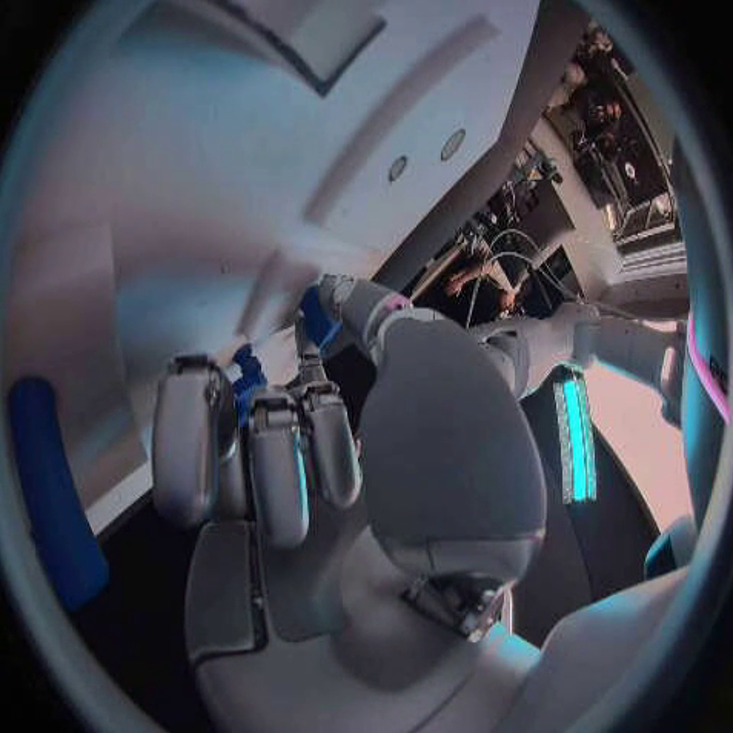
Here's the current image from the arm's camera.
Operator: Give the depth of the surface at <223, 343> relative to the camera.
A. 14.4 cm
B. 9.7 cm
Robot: B
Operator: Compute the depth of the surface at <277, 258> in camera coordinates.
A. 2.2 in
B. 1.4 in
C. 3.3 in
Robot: C
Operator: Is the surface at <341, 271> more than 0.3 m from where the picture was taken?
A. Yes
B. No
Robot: B
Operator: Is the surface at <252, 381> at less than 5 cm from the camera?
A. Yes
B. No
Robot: B
